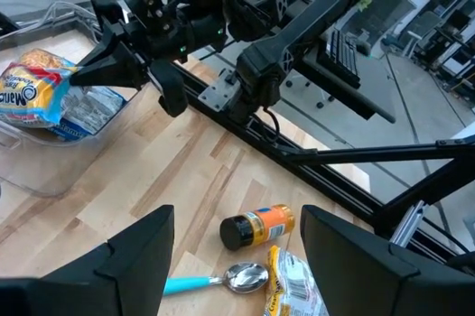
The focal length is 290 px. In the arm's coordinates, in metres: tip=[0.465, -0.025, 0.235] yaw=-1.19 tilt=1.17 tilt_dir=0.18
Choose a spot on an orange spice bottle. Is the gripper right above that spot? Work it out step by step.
Orange spice bottle: at (254, 227)
Where the gripper would land: below the image
Offset right in the image ≈ 0.145 m
Offset up in the image ≈ 0.151 m
Image right, in the arm's axes = (cos(yaw), sin(yaw)) = (cos(-1.19), sin(-1.19)) = (0.372, -0.928)
Image up, in the arm's axes = (-sin(yaw), cos(yaw)) = (0.928, 0.372)
Move = offset right × image right + offset up × image up = 0.145 × (0.372, -0.928) + 0.151 × (0.928, 0.372) = (0.194, -0.078) m
Goal = tip + move = (0.465, -0.025) + (0.194, -0.078) = (0.659, -0.103) m
Length of the move = √(0.194² + (-0.078)²) = 0.209 m
Lined up (within 0.02 m)? 0.209 ≥ 0.02, so no
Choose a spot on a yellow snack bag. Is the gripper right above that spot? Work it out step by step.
Yellow snack bag: at (294, 305)
Where the gripper would land: below the image
Offset right in the image ≈ 0.187 m
Offset up in the image ≈ 0.056 m
Image right, in the arm's axes = (cos(yaw), sin(yaw)) = (cos(-1.19), sin(-1.19)) = (0.372, -0.928)
Image up, in the arm's axes = (-sin(yaw), cos(yaw)) = (0.928, 0.372)
Move = offset right × image right + offset up × image up = 0.187 × (0.372, -0.928) + 0.056 × (0.928, 0.372) = (0.122, -0.153) m
Goal = tip + move = (0.465, -0.025) + (0.122, -0.153) = (0.587, -0.178) m
Length of the move = √(0.122² + (-0.153)²) = 0.196 m
Lined up (within 0.02 m)? 0.196 ≥ 0.02, so no
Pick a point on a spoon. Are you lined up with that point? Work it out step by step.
Spoon: at (244, 279)
Where the gripper would land: below the image
Offset right in the image ≈ 0.141 m
Offset up in the image ≈ 0.090 m
Image right, in the arm's axes = (cos(yaw), sin(yaw)) = (cos(-1.19), sin(-1.19)) = (0.372, -0.928)
Image up, in the arm's axes = (-sin(yaw), cos(yaw)) = (0.928, 0.372)
Move = offset right × image right + offset up × image up = 0.141 × (0.372, -0.928) + 0.090 × (0.928, 0.372) = (0.136, -0.097) m
Goal = tip + move = (0.465, -0.025) + (0.136, -0.097) = (0.601, -0.122) m
Length of the move = √(0.136² + (-0.097)²) = 0.167 m
Lined up (within 0.02 m)? 0.167 ≥ 0.02, so no
